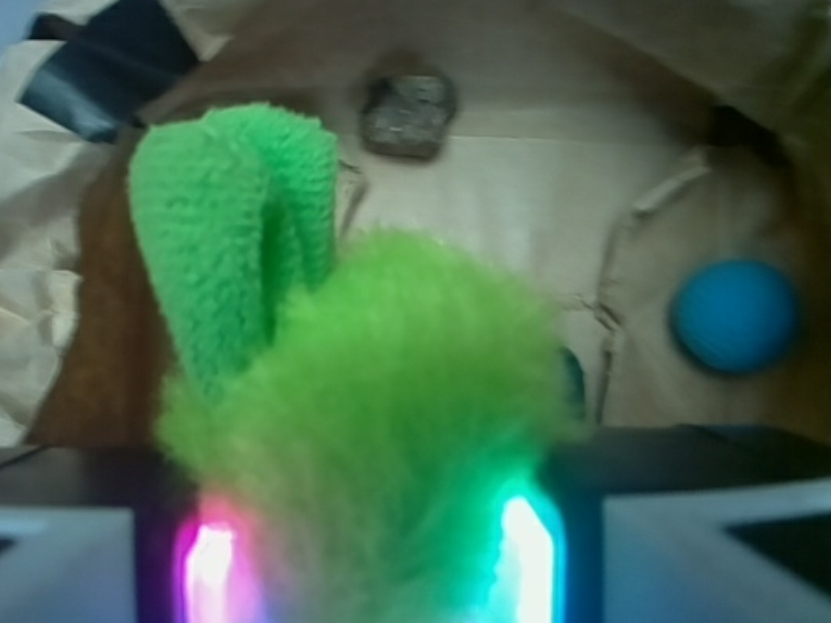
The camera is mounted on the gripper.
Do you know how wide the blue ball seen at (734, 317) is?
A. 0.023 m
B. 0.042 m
B.

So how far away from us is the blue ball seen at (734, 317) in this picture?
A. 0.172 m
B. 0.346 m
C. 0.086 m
A.

